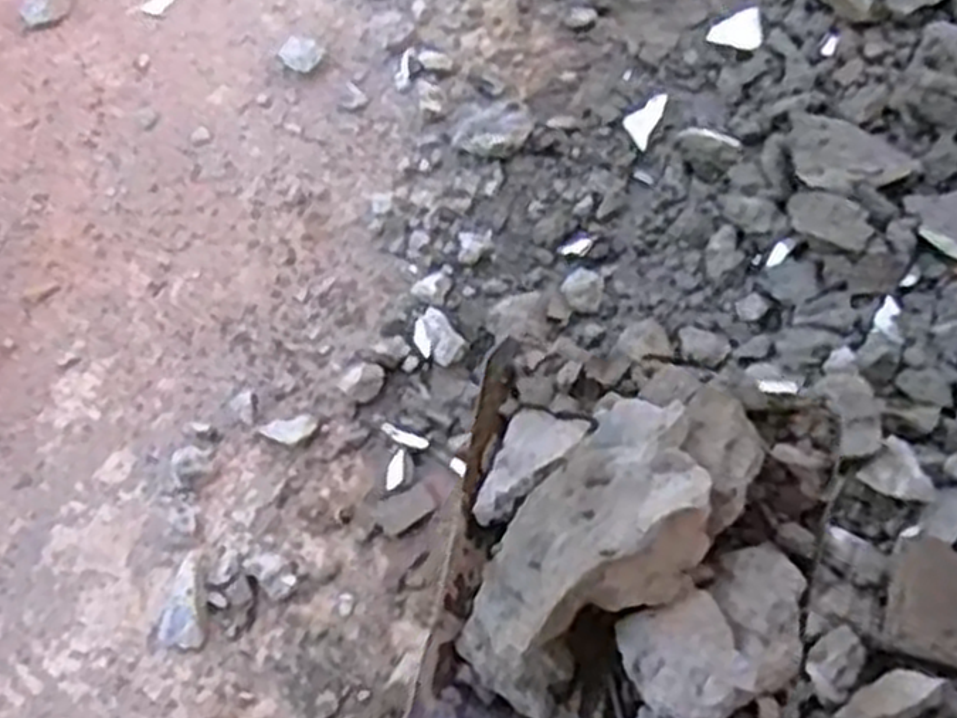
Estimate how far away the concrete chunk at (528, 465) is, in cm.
72.1
